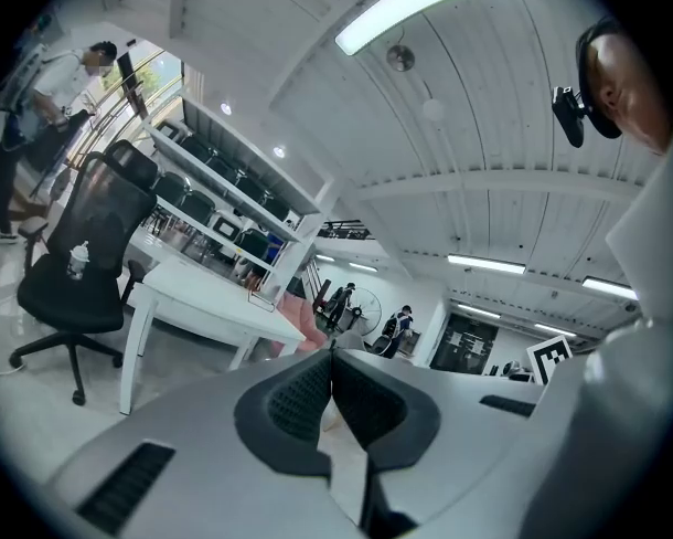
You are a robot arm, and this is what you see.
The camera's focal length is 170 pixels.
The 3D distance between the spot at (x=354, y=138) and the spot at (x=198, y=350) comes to 3.26m.
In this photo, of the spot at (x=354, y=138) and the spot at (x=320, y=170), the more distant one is the spot at (x=320, y=170).
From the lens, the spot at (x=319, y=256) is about 7.55m away.
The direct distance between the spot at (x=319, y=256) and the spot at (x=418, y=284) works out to 4.33m.
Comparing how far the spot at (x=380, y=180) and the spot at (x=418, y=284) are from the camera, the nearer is the spot at (x=380, y=180).
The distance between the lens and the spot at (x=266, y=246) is 1.76m.
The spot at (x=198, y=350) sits 1.35m from the camera.
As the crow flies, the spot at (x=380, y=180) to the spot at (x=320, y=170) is 1.00m.
